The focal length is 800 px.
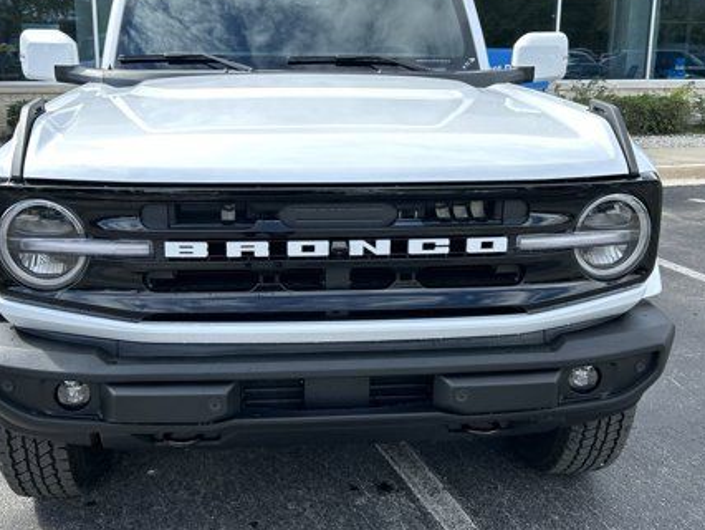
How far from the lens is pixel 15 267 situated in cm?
214

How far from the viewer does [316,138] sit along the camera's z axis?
2207mm

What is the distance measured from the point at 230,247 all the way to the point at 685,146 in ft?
39.3

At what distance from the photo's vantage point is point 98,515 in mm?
2822

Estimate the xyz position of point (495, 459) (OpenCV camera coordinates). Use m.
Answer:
(0.57, 0.78, 3.26)

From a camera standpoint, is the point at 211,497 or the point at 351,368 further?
the point at 211,497

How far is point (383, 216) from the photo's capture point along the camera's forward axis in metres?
2.18

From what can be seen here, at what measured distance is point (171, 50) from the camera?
3490 millimetres

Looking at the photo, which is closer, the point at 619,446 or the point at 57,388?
the point at 57,388

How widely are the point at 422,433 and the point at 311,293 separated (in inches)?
20.1

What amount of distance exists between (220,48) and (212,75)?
0.98 ft

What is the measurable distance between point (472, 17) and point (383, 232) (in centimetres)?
207

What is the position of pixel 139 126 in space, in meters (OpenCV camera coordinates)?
(-0.62, -0.40, 2.31)

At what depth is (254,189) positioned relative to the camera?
212 cm

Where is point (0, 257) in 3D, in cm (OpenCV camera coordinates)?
(-95, -2, 214)

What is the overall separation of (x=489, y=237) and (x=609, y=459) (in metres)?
1.18

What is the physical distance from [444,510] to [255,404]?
104 cm

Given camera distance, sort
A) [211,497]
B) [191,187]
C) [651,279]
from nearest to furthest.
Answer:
1. [191,187]
2. [651,279]
3. [211,497]

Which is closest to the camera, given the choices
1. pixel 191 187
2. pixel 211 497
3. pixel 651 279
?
pixel 191 187

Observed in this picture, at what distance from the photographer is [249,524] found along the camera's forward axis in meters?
2.80

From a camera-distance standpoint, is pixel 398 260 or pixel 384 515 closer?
pixel 398 260

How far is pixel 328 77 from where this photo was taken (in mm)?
3219

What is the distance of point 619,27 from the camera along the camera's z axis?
1548cm
